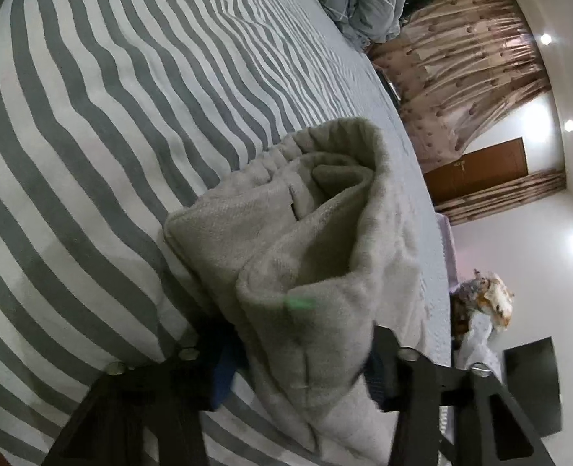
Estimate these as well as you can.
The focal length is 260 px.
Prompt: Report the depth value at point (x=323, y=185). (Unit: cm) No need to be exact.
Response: about 13 centimeters

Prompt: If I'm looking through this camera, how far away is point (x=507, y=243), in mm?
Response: about 2389 millimeters

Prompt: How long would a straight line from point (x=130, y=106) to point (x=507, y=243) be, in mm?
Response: about 3705 millimeters

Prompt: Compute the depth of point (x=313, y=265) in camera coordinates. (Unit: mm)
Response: about 101 millimeters

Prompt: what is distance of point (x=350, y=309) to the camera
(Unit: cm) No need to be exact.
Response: about 7 centimeters

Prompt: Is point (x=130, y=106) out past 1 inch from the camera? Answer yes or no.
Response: yes

